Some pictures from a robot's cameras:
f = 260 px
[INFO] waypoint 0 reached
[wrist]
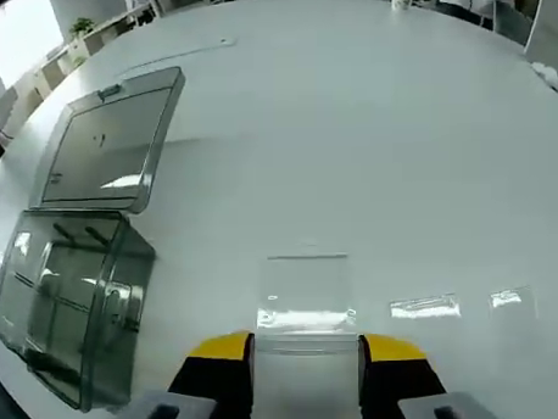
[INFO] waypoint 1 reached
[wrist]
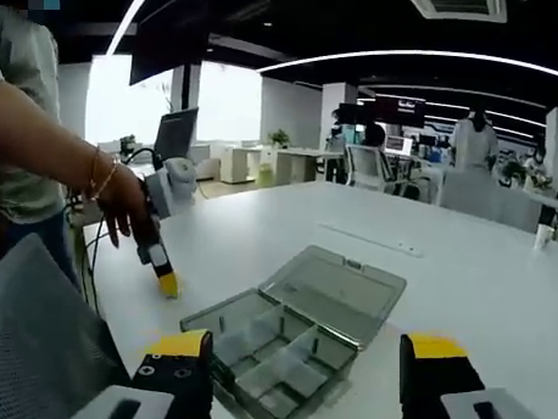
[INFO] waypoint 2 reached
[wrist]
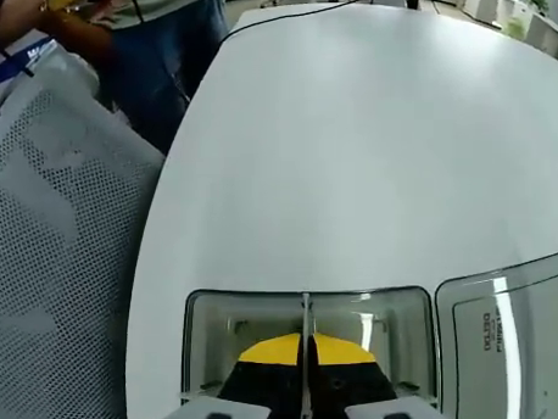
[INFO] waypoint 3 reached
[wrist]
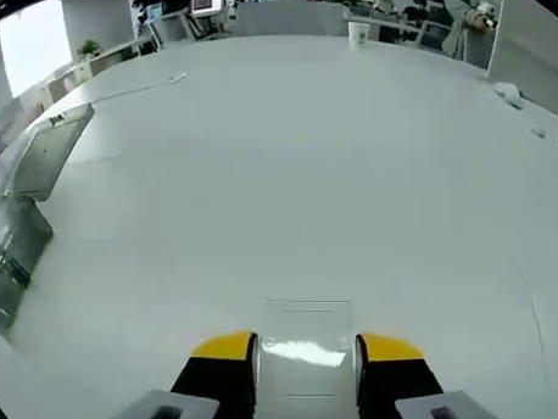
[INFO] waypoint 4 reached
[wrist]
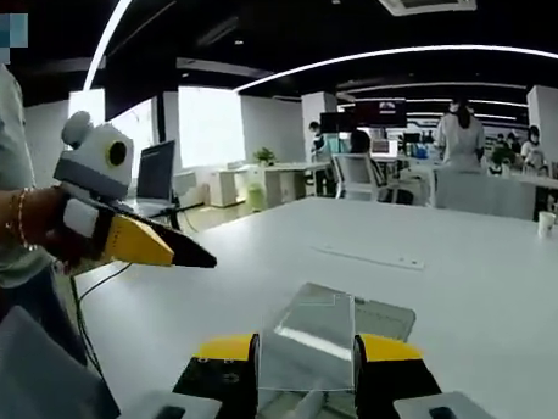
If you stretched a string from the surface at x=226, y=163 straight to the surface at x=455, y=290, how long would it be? About 5199 mm.
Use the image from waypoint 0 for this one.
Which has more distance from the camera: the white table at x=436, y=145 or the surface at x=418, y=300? The white table at x=436, y=145.
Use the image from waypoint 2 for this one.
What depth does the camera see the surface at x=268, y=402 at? About 60 mm.
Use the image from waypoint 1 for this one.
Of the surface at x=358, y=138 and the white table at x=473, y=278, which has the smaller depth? The white table at x=473, y=278.
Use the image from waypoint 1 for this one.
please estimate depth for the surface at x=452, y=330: About 280 mm.
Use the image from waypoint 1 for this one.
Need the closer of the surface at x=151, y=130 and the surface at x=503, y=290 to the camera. The surface at x=503, y=290.
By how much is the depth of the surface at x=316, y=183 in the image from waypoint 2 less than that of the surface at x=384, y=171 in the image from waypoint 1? 1879 mm.
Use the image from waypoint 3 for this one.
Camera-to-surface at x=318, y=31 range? About 866 mm.
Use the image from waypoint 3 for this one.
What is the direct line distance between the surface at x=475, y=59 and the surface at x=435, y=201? About 1163 mm.
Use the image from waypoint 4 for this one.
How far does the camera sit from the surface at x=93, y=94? About 3046 mm.
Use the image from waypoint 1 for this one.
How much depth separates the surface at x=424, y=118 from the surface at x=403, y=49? About 533 mm.
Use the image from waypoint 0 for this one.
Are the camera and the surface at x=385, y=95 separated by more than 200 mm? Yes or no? Yes.
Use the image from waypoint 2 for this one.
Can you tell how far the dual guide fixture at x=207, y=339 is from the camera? About 138 mm.
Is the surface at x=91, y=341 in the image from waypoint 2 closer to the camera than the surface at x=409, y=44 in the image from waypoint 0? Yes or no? Yes.
